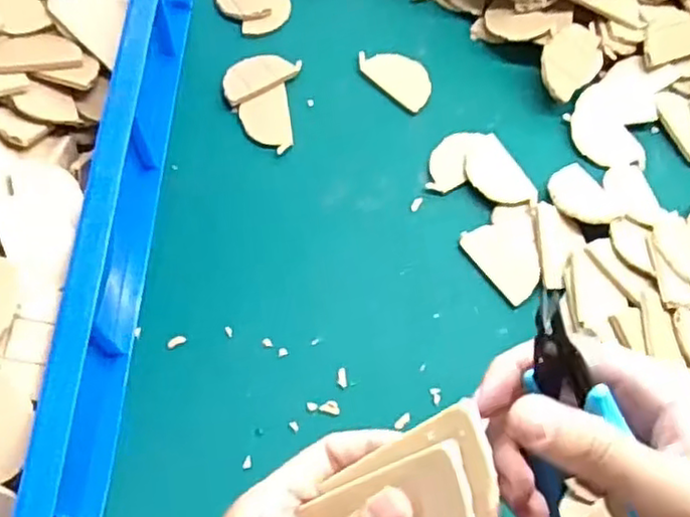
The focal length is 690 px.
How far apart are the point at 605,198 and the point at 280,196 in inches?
10.64

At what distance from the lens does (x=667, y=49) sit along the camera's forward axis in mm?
615

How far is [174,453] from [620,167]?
43.1 centimetres

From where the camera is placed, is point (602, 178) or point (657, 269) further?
point (602, 178)

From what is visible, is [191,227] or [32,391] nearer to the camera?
[32,391]

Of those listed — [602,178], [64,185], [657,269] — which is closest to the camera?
[64,185]

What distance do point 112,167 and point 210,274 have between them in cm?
12.9

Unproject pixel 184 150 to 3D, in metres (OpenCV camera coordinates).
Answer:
(-0.138, -0.093, 0.593)

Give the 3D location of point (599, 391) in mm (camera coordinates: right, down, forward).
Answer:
(83, 44, 225)

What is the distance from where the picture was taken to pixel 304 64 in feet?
2.10

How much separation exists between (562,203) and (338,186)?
0.19 m

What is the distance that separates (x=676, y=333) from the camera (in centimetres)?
50.4

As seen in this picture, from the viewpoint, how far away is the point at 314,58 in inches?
25.31

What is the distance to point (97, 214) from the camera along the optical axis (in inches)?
17.66

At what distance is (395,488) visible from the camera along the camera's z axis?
0.22m

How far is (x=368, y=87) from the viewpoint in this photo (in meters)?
0.63

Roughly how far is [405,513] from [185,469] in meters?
0.32

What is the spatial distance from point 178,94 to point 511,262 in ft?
1.06

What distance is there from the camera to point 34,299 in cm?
42.1

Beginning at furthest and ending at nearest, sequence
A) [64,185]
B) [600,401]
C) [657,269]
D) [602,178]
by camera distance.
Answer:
[602,178] > [657,269] > [64,185] > [600,401]

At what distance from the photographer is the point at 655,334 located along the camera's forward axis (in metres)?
0.50

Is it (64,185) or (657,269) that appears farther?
(657,269)

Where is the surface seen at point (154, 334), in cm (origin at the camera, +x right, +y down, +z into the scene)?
(-14.7, 5.8, 53.0)
